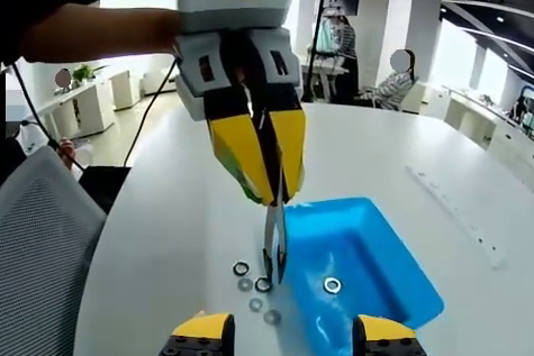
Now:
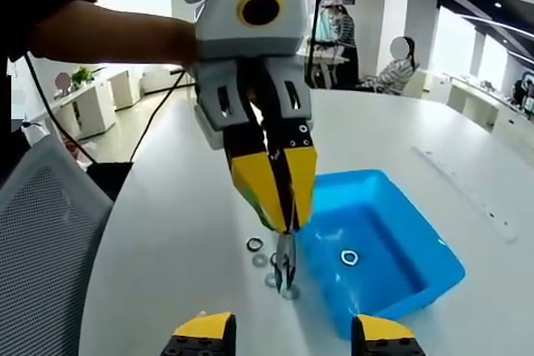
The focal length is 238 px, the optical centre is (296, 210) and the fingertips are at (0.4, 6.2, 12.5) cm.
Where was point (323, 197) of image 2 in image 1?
[310, 223]
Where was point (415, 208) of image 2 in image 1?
[398, 238]
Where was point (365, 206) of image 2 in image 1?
[351, 232]
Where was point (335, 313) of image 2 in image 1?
[316, 342]
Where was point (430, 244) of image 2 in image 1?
[411, 274]
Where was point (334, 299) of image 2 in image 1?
[315, 328]
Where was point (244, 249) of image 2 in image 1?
[231, 273]
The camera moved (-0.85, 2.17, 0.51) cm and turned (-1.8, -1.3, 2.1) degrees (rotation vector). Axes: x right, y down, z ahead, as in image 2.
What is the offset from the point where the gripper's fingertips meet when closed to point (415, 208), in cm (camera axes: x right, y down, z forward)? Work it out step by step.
Match in image 1: (398, 238)
Lens distortion: too large to triangulate
Depth by eye ~ 22.8 cm
Right of the camera ~ 12.5 cm
Down from the camera ~ -0.2 cm
Offset = (right, down, depth) - fingertips = (12.5, -0.2, 22.8) - (0.4, 6.2, 12.5) = (12.1, -6.4, 10.3) cm
Between the fingers? no
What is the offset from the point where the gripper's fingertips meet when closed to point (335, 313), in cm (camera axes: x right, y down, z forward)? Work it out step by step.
Match in image 1: (316, 342)
Lens distortion: too large to triangulate
Depth by eye ~ 18.2 cm
Right of the camera ~ 3.2 cm
Down from the camera ~ 8.6 cm
Offset = (right, down, depth) - fingertips = (3.2, 8.6, 18.2) - (0.4, 6.2, 12.5) = (2.8, 2.4, 5.7) cm
Between the fingers? no
